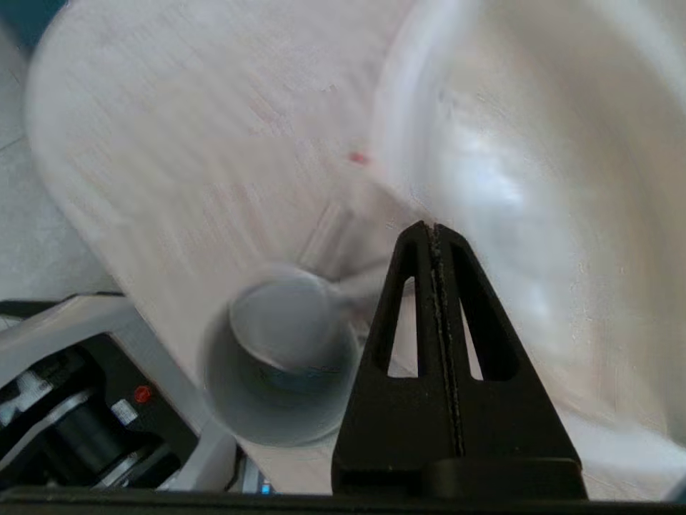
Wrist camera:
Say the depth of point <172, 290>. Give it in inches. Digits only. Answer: 14.1
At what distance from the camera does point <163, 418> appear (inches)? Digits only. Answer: 33.8
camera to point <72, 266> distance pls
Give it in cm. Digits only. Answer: 114.2
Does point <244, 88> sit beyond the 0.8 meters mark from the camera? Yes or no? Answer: No
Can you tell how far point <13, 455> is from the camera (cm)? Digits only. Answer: 84.9
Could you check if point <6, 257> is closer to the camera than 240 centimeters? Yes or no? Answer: Yes
